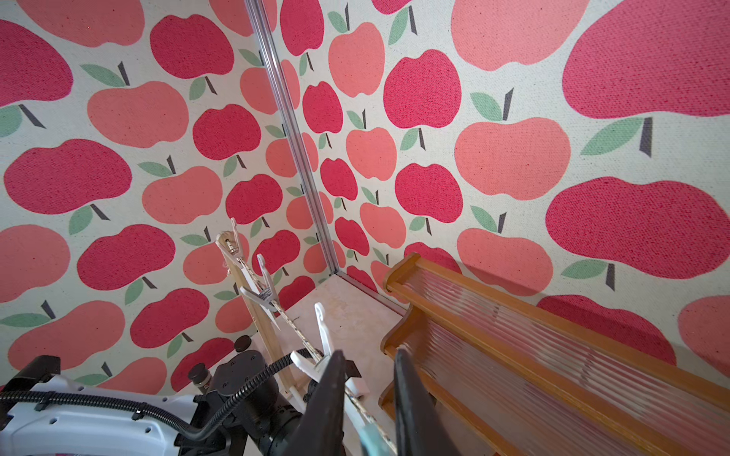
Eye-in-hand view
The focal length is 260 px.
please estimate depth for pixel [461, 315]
Around 42.2 cm.
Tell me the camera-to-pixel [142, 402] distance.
Roughly 31.8 cm.
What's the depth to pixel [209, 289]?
About 81.0 cm from the camera.
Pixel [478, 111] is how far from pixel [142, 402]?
Somewhere around 63.6 cm.
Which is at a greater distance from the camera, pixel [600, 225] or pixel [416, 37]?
Pixel [416, 37] is further.
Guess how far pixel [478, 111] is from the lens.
Approximately 45.9 cm.
